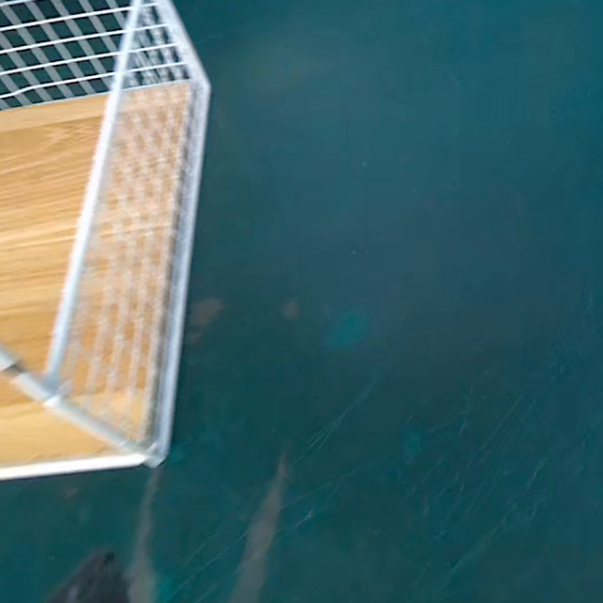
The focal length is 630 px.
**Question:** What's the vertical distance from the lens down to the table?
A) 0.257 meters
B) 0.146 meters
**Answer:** A

